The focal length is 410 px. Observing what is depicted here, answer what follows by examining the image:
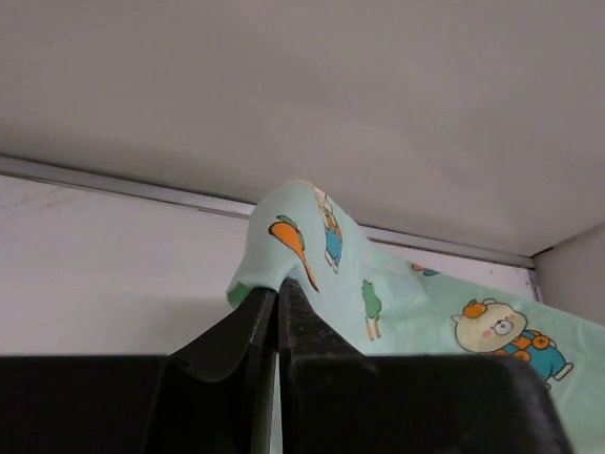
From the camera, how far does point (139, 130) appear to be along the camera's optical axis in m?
0.499

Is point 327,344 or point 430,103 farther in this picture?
point 430,103

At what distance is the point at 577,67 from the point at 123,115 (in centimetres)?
49.7

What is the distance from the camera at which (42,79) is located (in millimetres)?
420

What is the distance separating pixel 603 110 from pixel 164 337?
1.986 ft

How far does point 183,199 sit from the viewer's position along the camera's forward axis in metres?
0.605

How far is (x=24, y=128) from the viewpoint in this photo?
1.592 feet

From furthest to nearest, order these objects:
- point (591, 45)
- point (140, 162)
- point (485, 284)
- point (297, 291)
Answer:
1. point (485, 284)
2. point (140, 162)
3. point (591, 45)
4. point (297, 291)

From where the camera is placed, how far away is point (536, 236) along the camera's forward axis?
0.837m

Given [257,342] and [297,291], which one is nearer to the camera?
[257,342]

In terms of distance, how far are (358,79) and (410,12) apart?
0.283 ft

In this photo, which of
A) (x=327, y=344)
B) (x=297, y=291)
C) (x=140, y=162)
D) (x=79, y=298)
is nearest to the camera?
(x=327, y=344)

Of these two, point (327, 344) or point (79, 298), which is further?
point (79, 298)

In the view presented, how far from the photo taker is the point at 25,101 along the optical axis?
17.59 inches

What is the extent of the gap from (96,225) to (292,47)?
34.2 cm

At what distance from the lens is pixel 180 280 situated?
55.4 centimetres

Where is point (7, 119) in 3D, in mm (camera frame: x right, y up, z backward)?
(-344, 126, -471)

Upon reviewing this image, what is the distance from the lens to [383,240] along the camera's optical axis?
74.5 centimetres

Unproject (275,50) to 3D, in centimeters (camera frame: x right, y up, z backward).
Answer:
(-2.6, 17.0, -40.1)

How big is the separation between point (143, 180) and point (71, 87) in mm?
179

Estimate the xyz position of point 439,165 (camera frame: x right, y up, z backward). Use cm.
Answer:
(19.5, 8.7, -59.1)

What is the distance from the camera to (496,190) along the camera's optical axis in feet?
2.175

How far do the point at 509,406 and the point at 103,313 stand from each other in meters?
0.541
